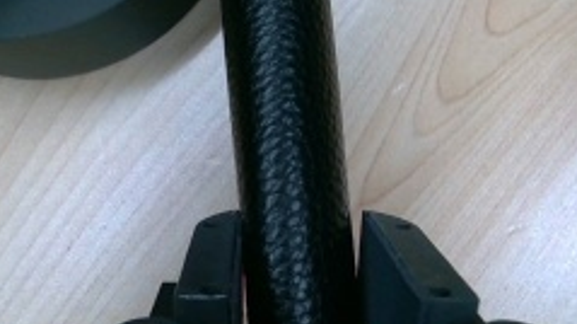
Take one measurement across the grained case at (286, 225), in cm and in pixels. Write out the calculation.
True size ≈ 2.0 cm
Endpoints: (244, 229), (348, 220)
Size in pixels = √((348 − 244)² + (229 − 220)²) = 104 px
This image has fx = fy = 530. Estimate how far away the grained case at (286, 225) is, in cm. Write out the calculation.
Distance = focal length × true size / size in pixels = 530 × 2.0 / 104 = 10.2 cm
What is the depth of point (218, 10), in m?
0.196
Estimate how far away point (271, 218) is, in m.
0.096
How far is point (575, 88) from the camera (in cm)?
17.8
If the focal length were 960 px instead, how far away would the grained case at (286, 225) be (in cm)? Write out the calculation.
Distance = focal length × true size / size in pixels = 960 × 2.0 / 104 = 18.5 cm
